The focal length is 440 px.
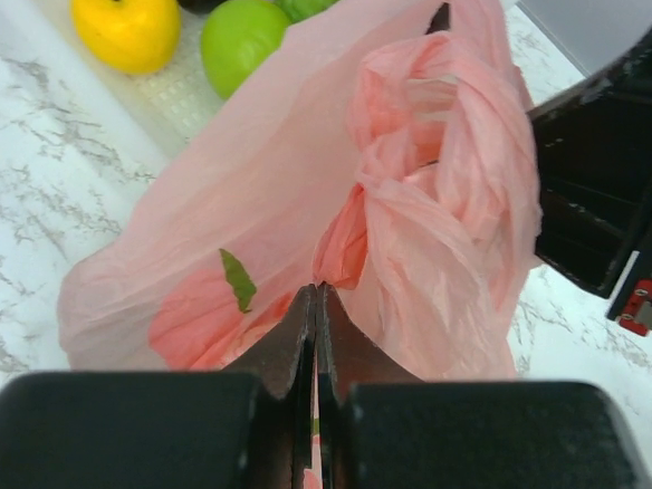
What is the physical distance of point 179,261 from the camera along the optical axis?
22.6 centimetres

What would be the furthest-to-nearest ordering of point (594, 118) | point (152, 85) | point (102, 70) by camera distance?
point (152, 85) > point (102, 70) > point (594, 118)

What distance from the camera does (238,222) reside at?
21.3cm

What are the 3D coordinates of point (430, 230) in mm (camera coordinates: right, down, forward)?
(31, -4, 130)

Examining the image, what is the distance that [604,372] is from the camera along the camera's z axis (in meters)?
0.391

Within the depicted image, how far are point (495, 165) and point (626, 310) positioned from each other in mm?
55

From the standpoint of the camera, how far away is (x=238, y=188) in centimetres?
20.4

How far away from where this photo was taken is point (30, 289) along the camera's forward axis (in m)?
0.320

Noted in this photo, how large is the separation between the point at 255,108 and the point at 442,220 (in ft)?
0.318

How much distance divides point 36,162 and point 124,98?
0.086m

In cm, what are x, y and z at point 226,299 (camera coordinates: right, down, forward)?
(-5.3, 2.9, 22.9)

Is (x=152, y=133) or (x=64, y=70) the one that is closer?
(x=64, y=70)

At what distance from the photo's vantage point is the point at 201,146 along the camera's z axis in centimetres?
19.8

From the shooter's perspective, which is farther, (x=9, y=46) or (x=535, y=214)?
(x=9, y=46)

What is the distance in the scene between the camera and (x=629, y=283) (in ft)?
0.392

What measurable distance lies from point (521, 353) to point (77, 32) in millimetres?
438

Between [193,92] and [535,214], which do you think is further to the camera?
[193,92]

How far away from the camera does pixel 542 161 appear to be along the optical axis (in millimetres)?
144

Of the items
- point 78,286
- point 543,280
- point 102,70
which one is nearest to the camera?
point 78,286

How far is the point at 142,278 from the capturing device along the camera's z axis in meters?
0.233

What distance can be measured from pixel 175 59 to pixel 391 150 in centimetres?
31.0

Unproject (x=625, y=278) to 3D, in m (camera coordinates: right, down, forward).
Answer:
(0.085, 0.010, 0.123)

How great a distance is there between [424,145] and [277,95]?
0.219ft
